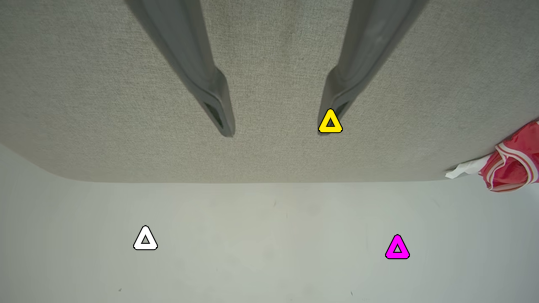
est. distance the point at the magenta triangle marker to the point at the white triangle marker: 0.72 metres
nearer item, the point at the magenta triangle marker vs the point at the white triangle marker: the point at the white triangle marker
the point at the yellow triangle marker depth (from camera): 0.10 metres
